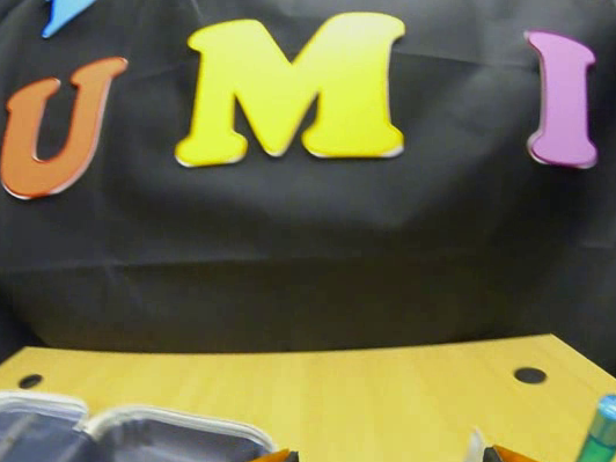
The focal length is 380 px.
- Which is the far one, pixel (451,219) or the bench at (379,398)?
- Pixel (451,219).
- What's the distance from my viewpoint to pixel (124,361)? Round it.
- 0.53 m.
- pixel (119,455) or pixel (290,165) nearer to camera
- Pixel (119,455).
